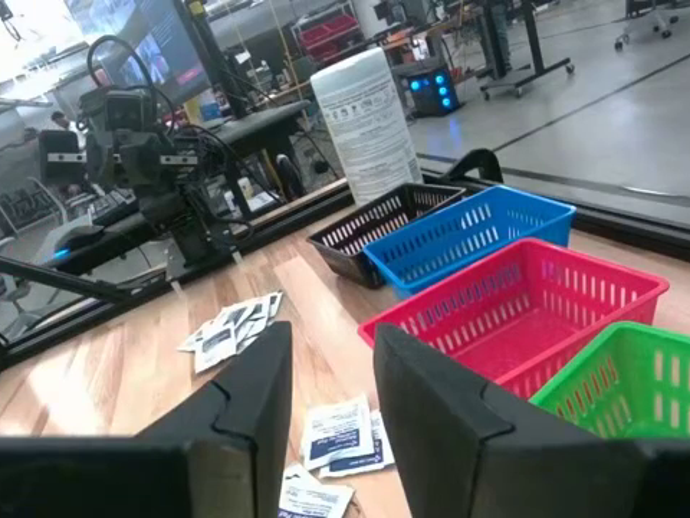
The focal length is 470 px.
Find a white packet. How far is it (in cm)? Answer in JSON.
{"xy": [338, 426], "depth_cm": 33.1}
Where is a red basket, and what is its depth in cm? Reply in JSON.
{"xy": [516, 311], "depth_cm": 35.7}
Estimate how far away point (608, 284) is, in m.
0.286
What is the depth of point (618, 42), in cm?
420.8
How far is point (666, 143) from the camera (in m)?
2.282
